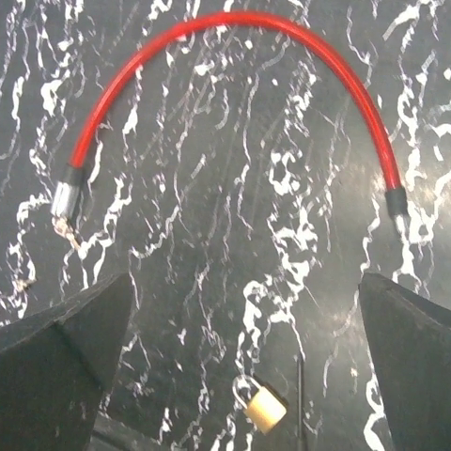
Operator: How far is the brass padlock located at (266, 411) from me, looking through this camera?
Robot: roughly 0.402 m
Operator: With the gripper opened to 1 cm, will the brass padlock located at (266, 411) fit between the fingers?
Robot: no
